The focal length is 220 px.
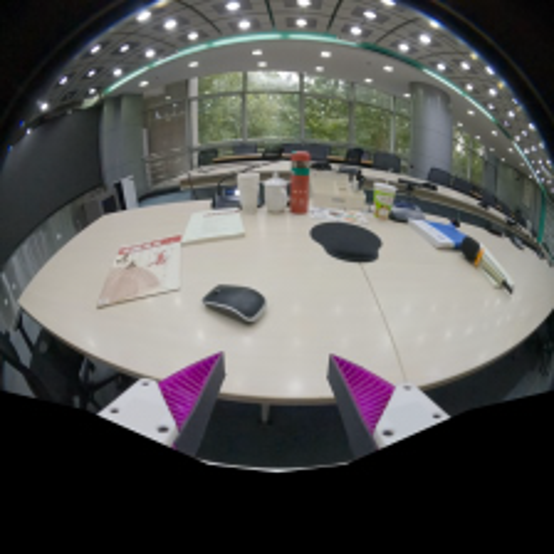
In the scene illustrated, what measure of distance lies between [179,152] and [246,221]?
5280 mm

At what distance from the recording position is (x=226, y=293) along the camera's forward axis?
362 mm

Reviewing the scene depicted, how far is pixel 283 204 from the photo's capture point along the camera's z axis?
0.728 m

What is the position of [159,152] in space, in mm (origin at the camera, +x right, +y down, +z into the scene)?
(-3054, -3219, 4285)

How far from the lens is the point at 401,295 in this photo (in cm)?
38.3

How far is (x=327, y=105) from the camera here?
3955 millimetres

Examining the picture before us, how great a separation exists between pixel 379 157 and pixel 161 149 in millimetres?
5019

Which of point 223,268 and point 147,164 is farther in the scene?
point 147,164

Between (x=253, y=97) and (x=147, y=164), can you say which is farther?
(x=147, y=164)

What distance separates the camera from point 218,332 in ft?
1.033

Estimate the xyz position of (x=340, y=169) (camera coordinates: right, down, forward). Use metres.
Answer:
(0.559, -0.954, 1.710)

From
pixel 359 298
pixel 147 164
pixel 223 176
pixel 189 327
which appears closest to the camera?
pixel 189 327

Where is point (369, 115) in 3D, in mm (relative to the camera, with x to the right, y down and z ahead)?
(2379, -4156, 3986)

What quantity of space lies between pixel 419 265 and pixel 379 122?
19.165 ft

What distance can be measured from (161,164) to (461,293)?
6132 mm

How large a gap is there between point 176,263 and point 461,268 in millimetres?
794

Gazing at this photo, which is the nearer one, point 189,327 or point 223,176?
point 189,327

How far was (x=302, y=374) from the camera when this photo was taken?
0.258 metres

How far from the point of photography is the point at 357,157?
2765 millimetres

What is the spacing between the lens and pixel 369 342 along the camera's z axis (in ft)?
0.971

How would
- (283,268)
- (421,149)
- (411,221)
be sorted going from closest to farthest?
1. (283,268)
2. (411,221)
3. (421,149)

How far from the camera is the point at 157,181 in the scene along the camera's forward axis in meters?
4.742

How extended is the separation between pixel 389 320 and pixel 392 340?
1.75 inches
